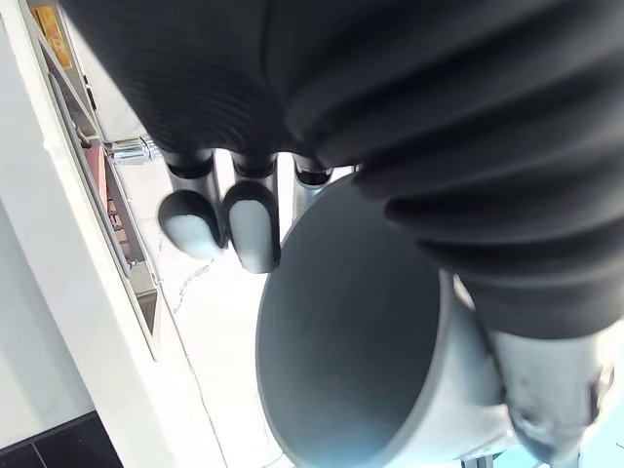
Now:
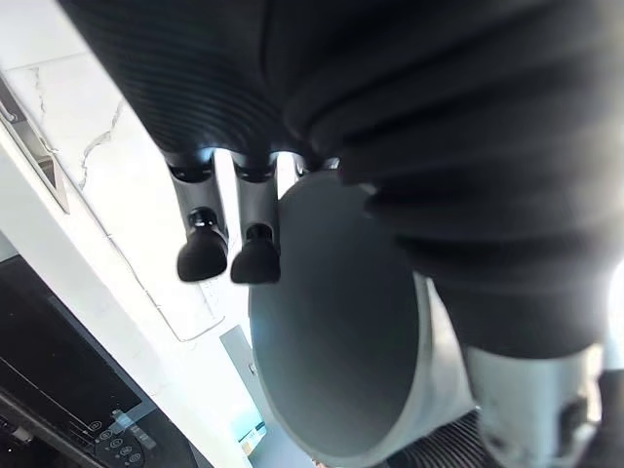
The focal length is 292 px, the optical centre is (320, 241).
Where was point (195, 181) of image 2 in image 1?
on the gripper
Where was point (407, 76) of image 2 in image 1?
on the gripper
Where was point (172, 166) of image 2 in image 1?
on the gripper
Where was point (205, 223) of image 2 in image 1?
moved
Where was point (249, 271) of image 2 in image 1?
moved
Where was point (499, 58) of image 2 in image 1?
on the gripper
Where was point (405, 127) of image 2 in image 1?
on the gripper
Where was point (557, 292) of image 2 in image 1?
moved
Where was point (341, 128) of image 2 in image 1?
on the gripper
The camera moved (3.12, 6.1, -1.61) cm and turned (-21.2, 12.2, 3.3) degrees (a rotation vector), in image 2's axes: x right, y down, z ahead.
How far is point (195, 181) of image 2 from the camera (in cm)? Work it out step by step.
Same point in image 1: it moves with the camera, so can't triangulate
Depth ≈ 11.1 cm
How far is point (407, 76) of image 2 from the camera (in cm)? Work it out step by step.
Same point in image 1: it moves with the camera, so can't triangulate
Depth ≈ 5.0 cm
